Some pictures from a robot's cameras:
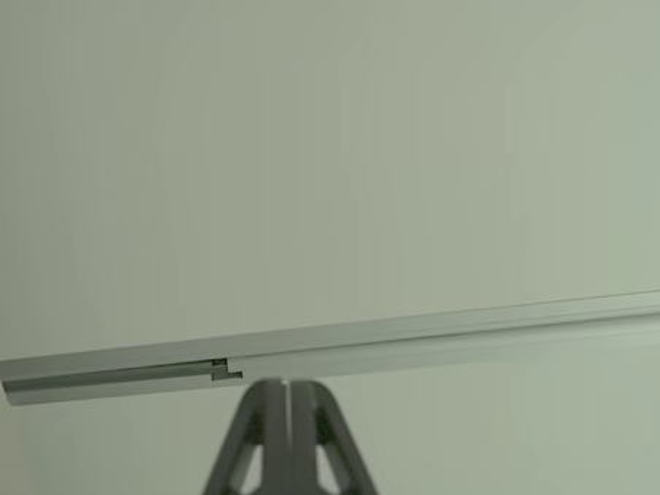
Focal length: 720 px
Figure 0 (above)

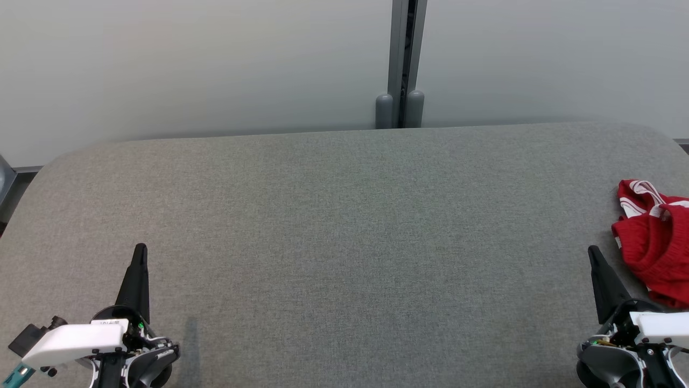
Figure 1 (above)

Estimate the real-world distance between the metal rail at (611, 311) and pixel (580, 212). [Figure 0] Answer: around 8.1 centimeters
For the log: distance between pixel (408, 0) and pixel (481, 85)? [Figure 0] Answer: around 6.5 centimeters
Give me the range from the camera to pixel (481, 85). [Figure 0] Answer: around 43.2 centimeters
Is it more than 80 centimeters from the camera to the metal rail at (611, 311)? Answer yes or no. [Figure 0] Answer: no
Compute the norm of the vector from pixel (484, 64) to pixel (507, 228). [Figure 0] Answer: around 10.2 centimeters
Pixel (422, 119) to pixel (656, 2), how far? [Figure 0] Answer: around 14.2 centimeters
